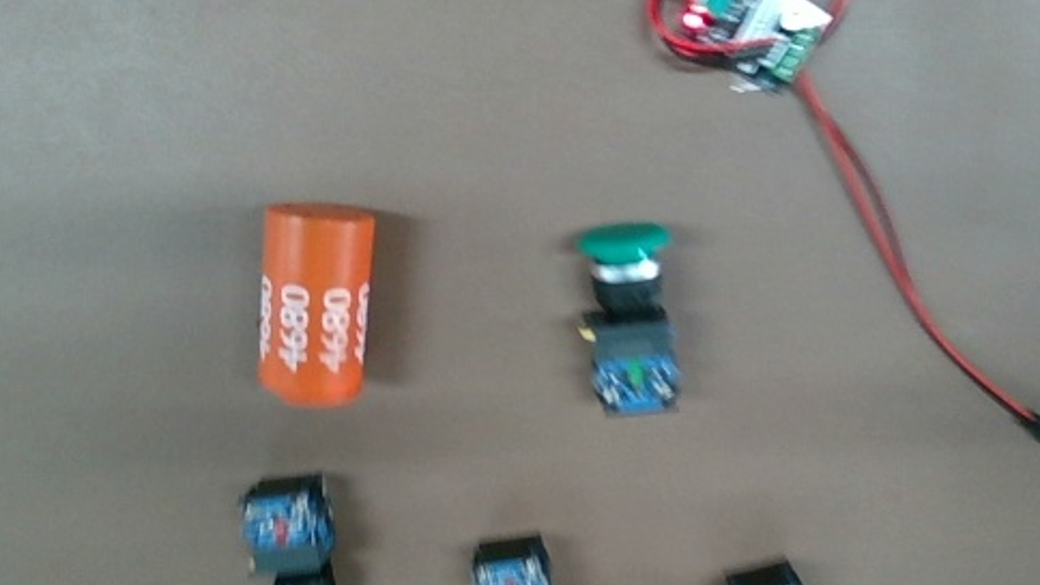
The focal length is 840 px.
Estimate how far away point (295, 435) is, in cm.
40.7
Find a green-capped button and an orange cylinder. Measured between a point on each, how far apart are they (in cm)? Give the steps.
Green-capped button: at (613, 244), depth: about 34.5 cm
Orange cylinder: at (319, 244), depth: about 34.4 cm
Gap in the image plane: about 12.2 cm
Depth gap = 34.5 - 34.4 = 0.1 cm
Distance = sqrt(gap in the image plane^2 + depth gap^2) = sqrt(12.2^2 + 0.1^2) = 12.2 cm
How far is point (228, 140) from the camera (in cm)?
36.7
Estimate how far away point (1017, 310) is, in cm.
36.9
